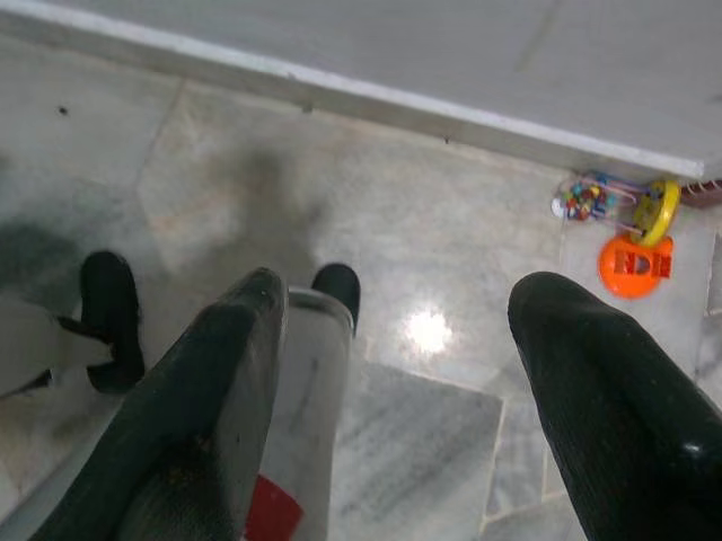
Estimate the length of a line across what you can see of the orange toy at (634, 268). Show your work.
True size ≈ 7.6 cm
Edge pixels: (632, 298), (636, 244)
Size in the image = √((636 − 632)² + (298 − 244)²) = 54 px
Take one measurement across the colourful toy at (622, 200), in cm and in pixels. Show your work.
True size ≈ 13.6 cm
Edge pixels: (568, 181), (672, 218)
Size in the image = √((672 − 568)² + (218 − 181)²) = 110 px
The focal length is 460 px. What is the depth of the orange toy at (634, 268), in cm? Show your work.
Distance = focal length × true size ÷ size in the image = 460 × 7.6 ÷ 54 = 64.7 cm
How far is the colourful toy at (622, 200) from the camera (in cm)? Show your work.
Distance = focal length × true size ÷ size in the image = 460 × 13.6 ÷ 110 = 56.9 cm
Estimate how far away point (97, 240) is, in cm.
64.3
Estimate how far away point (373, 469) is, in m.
0.635
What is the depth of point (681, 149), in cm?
52.4
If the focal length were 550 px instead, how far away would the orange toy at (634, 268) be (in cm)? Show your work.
Distance = focal length × true size ÷ size in the image = 550 × 7.6 ÷ 54 = 77.4 cm
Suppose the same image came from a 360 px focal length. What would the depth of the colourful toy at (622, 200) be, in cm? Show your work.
Distance = focal length × true size ÷ size in the image = 360 × 13.6 ÷ 110 = 44.5 cm
